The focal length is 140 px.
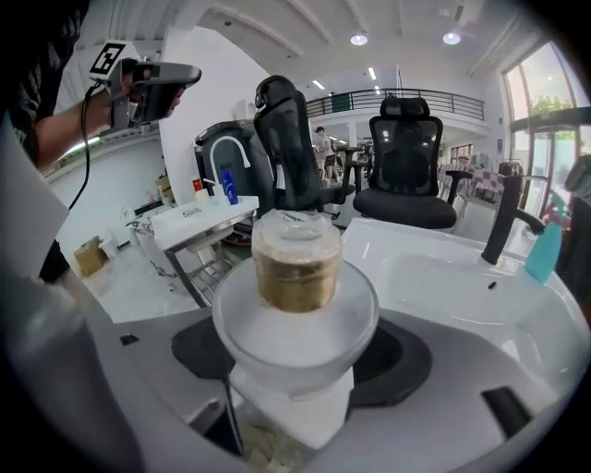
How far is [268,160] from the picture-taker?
1.13m

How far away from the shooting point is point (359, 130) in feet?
14.86

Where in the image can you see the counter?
[370, 242]

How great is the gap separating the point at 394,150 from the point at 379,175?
0.699 feet

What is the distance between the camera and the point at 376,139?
32.23 inches

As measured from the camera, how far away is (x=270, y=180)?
3.938ft

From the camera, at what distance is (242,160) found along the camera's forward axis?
93.0cm

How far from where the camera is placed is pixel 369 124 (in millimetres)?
819

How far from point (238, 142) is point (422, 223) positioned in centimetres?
93.5

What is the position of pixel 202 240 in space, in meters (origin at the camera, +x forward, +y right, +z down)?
(0.528, -0.400, 0.025)

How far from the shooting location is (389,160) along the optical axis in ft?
2.68

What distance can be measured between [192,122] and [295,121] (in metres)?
1.07

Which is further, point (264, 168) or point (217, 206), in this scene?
point (264, 168)

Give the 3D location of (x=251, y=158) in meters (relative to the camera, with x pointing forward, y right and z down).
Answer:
(1.002, -0.359, -0.608)

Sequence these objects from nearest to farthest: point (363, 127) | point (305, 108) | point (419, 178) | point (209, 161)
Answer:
1. point (305, 108)
2. point (419, 178)
3. point (209, 161)
4. point (363, 127)

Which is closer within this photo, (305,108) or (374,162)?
(305,108)

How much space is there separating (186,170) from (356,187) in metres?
1.40

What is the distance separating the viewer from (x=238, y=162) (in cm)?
92.5
